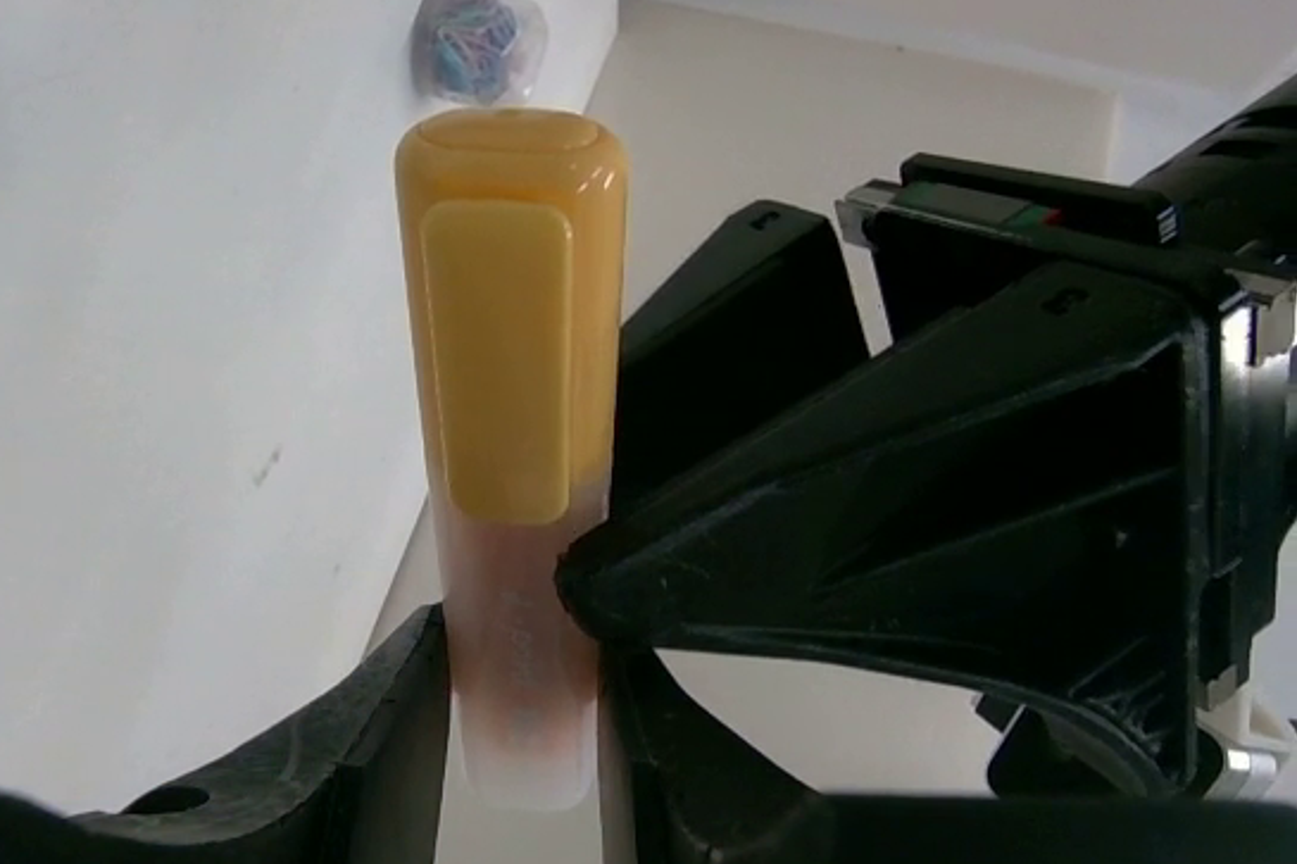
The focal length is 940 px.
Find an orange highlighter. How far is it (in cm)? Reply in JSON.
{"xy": [515, 193], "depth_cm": 9.3}
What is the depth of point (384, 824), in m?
0.09
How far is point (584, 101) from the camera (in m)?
0.84
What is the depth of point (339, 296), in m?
0.48
